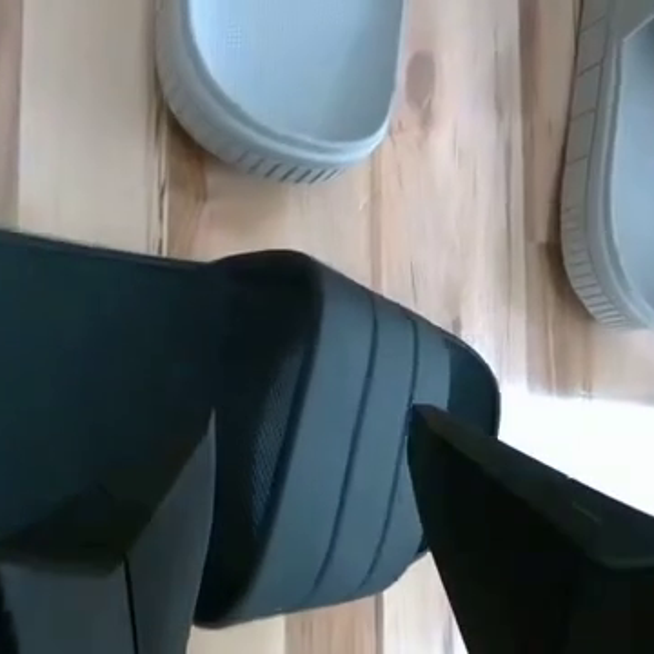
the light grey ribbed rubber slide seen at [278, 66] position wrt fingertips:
left 0.006m, up 0.069m and forward 0.112m
